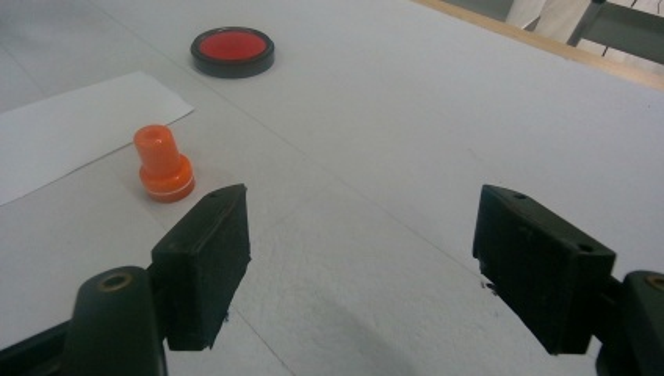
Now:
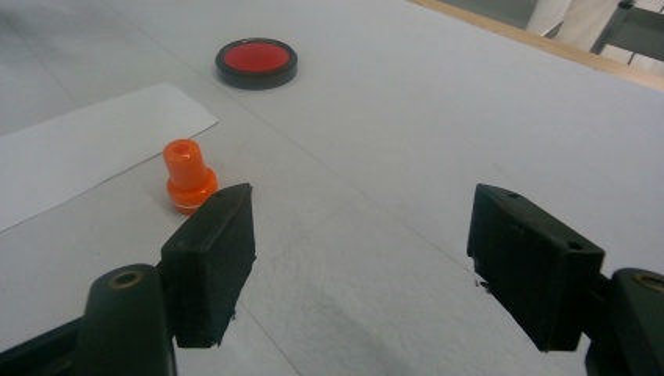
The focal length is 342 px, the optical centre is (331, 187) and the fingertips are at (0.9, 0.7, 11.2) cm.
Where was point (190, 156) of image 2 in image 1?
[162, 141]
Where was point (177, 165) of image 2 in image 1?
[149, 151]
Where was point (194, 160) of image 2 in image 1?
[167, 146]
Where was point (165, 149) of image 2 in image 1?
[136, 135]
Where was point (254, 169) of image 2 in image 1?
[230, 157]
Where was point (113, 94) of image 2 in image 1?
[84, 83]
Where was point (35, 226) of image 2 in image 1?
[1, 216]
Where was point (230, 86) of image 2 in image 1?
[206, 75]
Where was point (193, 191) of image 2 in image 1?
[167, 178]
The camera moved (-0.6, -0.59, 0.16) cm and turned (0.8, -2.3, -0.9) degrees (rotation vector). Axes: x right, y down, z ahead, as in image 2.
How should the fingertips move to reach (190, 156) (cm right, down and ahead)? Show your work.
Same point in image 1: (162, 141)
Lens distortion: small
Without the rotation = (162, 141) rotated by (-0.8, 2.3, 0.9) degrees = (180, 144)
Parallax in y = 144 - 156 = -12 px
Pixels from centre = 144 - 187 = -43 px
Depth = (focal length · move down - pixels from centre · move ahead) / parallax = (342 · (-0.59) - (-43) · 0.16) / (-12) = (-201.78 - (-6.88)) / (-12) = -194.9 / (-12) = 16.2 cm
Right of the camera = (x - centre x) · depth / focal length = (190 - 331) · 16.2 / 342 = -6.7 cm
Down from the camera = (y - centre y) · depth / focal length = (156 - 187) · 16.2 / 342 = -1.5 cm
Offset = (right, down, depth) - fingertips = (-6.7, -1.5, 16.2) - (0.9, 0.7, 11.2) = (-7.6, -2.2, 5.0) cm
If I closed now, would that point be between the fingertips? no
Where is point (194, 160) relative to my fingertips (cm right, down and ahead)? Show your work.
Same point in image 1: (167, 146)
Lens distortion: small
Without the rotation = (167, 146) rotated by (-0.8, 2.3, 0.9) degrees = (184, 149)
Parallax in y = 149 - 160 = -11 px
Pixels from centre = 149 - 187 = -38 px
Depth = (focal length · move down - pixels from centre · move ahead) / parallax = (342 · (-0.59) - (-38) · 0.16) / (-11) = (-201.78 - (-6.08)) / (-11) = -195.7 / (-11) = 17.8 cm
Right of the camera = (x - centre x) · depth / focal length = (194 - 331) · 17.8 / 342 = -7.1 cm
Down from the camera = (y - centre y) · depth / focal length = (160 - 187) · 17.8 / 342 = -1.4 cm
Offset = (right, down, depth) - fingertips = (-7.1, -1.4, 17.8) - (0.9, 0.7, 11.2) = (-8.0, -2.1, 6.6) cm
If I closed now, would that point be between the fingertips? no
